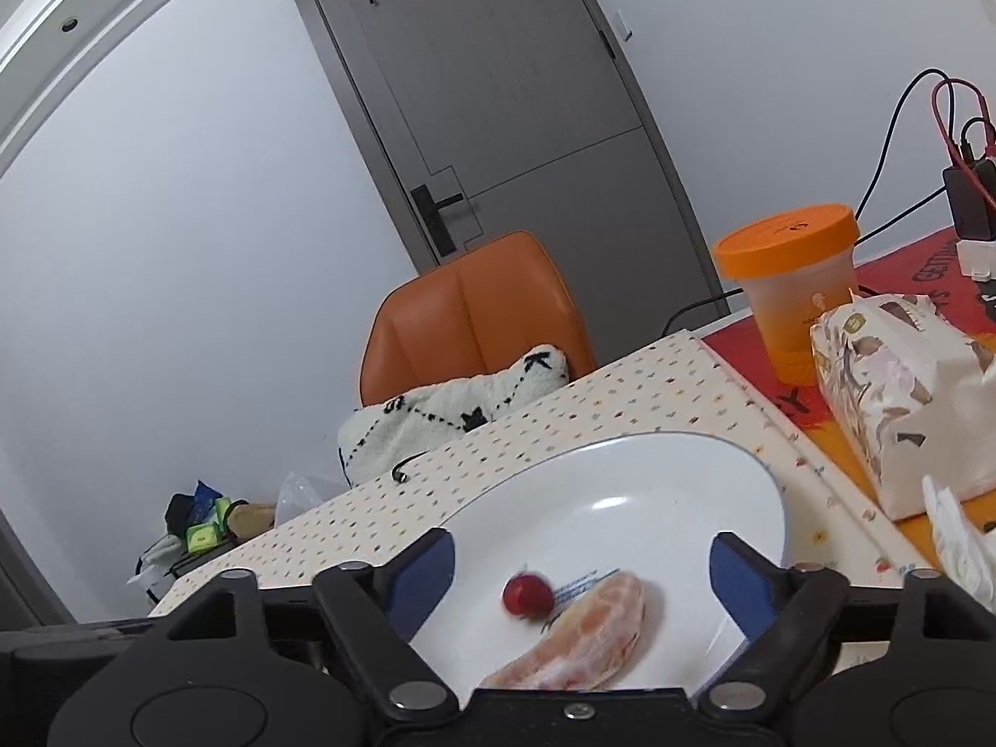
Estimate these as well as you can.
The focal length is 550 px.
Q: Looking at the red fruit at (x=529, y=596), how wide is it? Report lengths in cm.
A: 2.4 centimetres
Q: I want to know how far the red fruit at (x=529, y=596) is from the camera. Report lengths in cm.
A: 23.7 centimetres
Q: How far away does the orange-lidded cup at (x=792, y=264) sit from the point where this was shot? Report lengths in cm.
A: 29.0 centimetres
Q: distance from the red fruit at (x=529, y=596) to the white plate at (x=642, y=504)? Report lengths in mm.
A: 76 millimetres
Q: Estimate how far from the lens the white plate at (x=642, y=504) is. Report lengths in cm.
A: 27.4 centimetres
